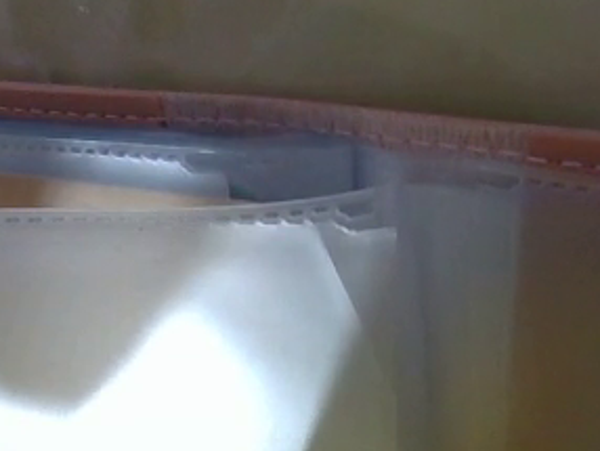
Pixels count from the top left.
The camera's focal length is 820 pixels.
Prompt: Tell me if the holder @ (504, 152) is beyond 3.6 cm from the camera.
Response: Yep

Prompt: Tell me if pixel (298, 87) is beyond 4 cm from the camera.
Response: Yep

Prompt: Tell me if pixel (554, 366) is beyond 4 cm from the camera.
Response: Yep

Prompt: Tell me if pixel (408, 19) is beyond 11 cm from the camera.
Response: Nope

